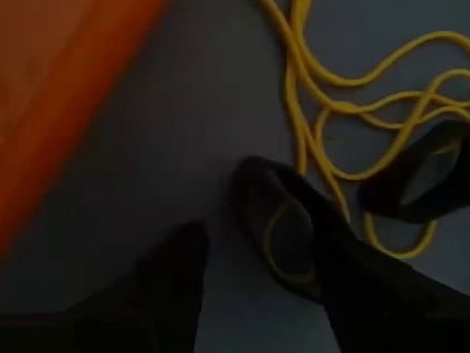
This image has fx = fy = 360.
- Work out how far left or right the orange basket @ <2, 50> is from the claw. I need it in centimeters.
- Left 6.1 centimetres
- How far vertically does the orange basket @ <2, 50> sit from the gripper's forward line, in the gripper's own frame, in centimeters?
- Up 5.5 centimetres
